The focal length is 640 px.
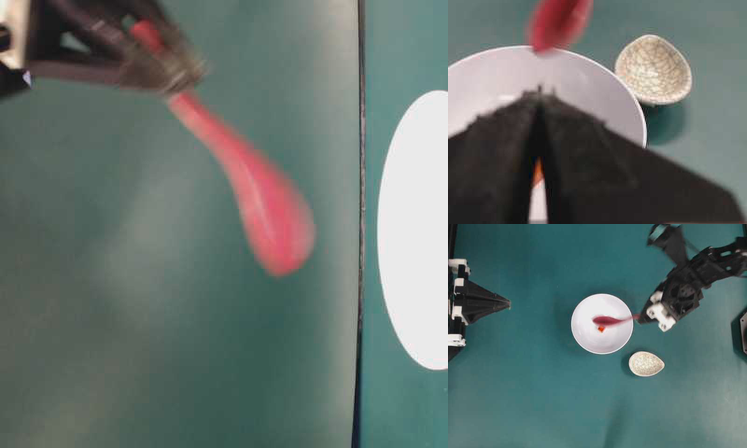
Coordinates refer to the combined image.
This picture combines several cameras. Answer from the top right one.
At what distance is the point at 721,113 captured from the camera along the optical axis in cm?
56.2

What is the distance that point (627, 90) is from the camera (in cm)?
49.4

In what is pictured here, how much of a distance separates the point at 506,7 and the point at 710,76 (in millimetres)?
213

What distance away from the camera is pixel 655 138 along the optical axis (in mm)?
529

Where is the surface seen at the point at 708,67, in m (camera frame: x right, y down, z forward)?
(0.102, -0.042, 0.608)

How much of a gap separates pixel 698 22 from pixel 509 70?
0.756 feet

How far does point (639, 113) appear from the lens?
1.558ft

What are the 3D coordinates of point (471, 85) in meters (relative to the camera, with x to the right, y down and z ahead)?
(-0.100, -0.021, 0.506)

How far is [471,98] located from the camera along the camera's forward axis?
0.506 meters

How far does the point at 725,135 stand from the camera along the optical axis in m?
0.541

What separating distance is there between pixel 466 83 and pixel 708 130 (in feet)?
0.663

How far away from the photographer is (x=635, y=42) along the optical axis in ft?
1.929

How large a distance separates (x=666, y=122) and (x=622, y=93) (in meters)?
0.066

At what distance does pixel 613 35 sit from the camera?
2.069 ft

